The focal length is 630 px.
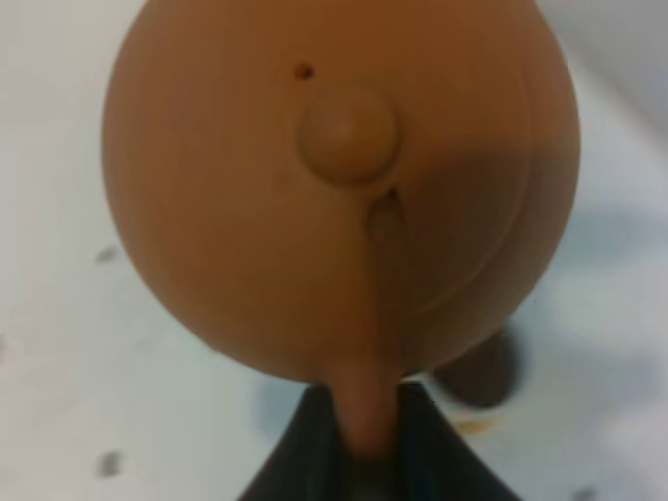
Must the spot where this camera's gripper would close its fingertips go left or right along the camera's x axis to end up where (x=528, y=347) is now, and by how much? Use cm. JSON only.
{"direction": "right", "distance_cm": 9.4}

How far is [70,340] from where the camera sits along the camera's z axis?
0.939 feet

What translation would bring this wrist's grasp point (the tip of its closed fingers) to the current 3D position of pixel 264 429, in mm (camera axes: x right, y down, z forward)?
(-35, 51, 168)

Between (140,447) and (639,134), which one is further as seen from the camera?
(639,134)

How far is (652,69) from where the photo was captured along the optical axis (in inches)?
15.19

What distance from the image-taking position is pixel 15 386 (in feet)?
0.910

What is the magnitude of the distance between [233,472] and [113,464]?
2.00 inches

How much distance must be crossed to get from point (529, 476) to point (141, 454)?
0.177 m

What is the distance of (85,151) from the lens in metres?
0.312

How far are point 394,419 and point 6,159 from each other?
0.270 metres

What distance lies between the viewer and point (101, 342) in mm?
288

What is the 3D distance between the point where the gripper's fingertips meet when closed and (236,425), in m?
0.180

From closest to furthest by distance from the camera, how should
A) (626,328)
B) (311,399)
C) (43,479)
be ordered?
(311,399) < (43,479) < (626,328)

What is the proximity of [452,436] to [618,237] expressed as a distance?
292 mm

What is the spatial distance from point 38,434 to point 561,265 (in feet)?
0.867

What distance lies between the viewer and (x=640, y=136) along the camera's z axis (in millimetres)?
375

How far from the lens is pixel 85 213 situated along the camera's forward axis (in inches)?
11.95

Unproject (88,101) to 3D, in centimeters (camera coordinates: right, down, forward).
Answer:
(-12.4, -7.5, 31.9)

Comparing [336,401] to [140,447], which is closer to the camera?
[336,401]

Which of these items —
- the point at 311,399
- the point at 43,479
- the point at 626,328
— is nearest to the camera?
the point at 311,399

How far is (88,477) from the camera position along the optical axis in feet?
0.891

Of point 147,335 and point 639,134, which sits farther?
point 639,134

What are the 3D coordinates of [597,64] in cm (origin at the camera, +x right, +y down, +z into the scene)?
(15.9, -11.4, 39.1)

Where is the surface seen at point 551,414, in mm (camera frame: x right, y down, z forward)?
(105, 80, 312)

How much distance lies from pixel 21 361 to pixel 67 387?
2.3 centimetres

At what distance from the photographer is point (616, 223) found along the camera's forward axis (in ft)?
1.158

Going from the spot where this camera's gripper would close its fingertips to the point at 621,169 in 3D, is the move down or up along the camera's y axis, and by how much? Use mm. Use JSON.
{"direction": "up", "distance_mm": 77}
